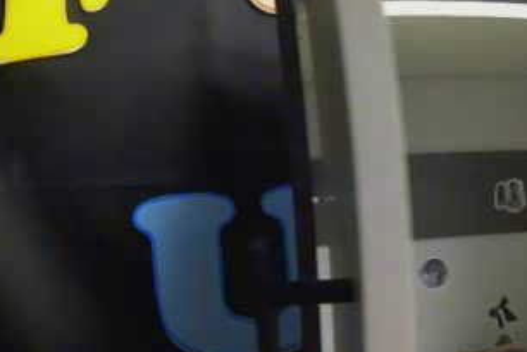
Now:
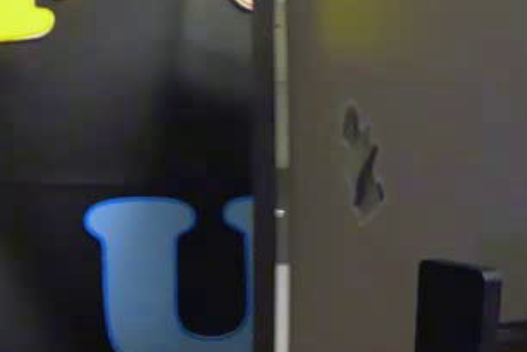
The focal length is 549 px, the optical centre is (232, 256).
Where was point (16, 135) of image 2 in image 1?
[62, 144]
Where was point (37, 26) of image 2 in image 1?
[71, 41]
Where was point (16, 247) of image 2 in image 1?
[71, 248]
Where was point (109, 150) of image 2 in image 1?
[151, 153]
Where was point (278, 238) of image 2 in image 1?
[316, 223]
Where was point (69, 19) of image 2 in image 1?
[101, 32]
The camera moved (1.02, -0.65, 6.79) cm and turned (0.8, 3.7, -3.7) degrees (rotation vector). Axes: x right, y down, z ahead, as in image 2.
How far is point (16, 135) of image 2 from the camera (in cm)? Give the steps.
In image 1: (62, 144)
Lens distortion: too large to triangulate
Depth ≈ 83.3 cm
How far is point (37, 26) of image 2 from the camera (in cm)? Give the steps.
In image 1: (71, 41)
Lens distortion: too large to triangulate
Depth ≈ 81.8 cm
